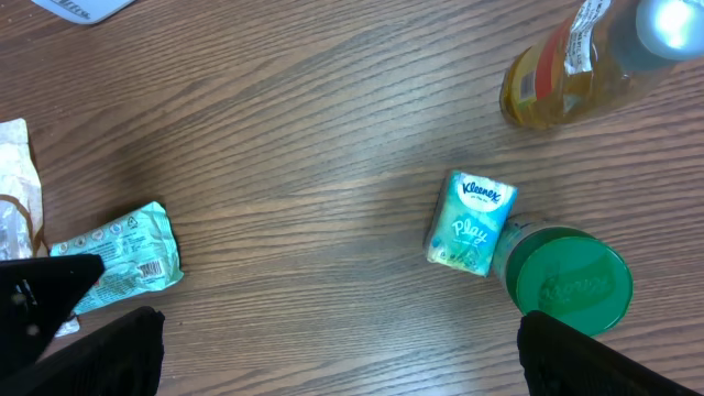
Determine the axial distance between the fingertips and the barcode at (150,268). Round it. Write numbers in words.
Twenty centimetres.

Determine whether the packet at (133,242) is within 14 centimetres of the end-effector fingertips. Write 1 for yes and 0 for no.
0

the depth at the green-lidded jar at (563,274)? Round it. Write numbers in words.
Twenty-one centimetres.

